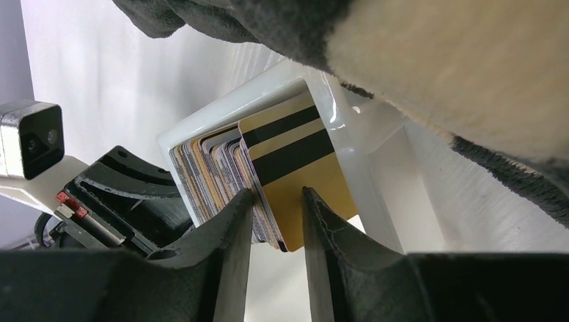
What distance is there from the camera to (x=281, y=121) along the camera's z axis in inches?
5.78

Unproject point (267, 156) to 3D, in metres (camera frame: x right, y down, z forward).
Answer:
(-0.008, -0.002, 0.144)

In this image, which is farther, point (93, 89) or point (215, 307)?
point (93, 89)

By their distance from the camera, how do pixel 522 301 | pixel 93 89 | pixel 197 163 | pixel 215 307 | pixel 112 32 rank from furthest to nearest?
pixel 93 89 → pixel 112 32 → pixel 197 163 → pixel 215 307 → pixel 522 301

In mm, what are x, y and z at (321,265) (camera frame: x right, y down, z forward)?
(9, 26, 78)

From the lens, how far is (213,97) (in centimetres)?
25.7

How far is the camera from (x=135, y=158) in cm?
24.0

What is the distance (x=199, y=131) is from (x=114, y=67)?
0.23m

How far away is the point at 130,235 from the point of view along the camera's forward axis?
210 millimetres

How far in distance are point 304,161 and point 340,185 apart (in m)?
0.02

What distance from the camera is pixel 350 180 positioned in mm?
128

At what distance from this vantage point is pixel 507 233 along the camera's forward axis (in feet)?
0.54

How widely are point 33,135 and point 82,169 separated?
0.147 ft

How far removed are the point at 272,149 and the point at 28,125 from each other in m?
0.16

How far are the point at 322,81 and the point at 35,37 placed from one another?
1.566 ft

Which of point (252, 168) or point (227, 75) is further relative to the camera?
point (227, 75)

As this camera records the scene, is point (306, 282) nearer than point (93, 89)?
Yes

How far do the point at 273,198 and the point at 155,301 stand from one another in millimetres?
102

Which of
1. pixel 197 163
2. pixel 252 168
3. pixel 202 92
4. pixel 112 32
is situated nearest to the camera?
pixel 252 168

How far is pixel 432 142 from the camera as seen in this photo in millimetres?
172

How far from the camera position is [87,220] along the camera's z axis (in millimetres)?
202

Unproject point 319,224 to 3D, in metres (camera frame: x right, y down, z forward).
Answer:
(0.011, 0.019, 0.097)

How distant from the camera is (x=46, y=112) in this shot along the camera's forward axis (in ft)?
0.66
